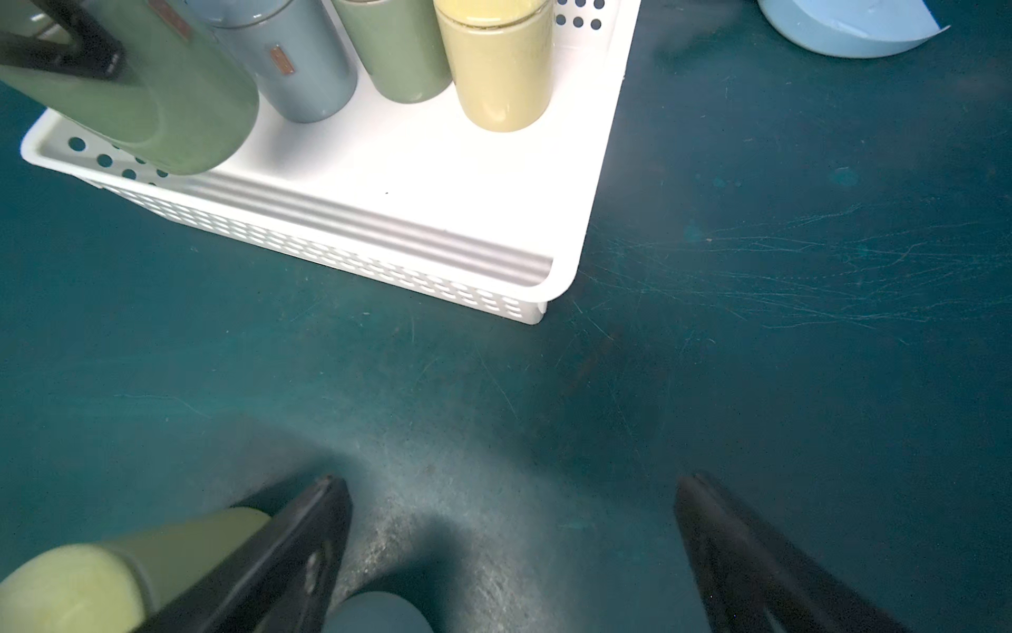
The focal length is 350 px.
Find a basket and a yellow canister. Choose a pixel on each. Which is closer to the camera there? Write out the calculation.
Basket: pixel (395, 194), depth: about 28.4 cm
Yellow canister: pixel (497, 34), depth: about 22.0 cm
Compare the depths: 22.0 < 28.4
Answer: yellow canister
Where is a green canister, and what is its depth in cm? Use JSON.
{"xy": [391, 29], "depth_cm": 25.1}
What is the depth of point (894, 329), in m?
0.228
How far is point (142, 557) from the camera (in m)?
0.140
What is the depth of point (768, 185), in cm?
26.6
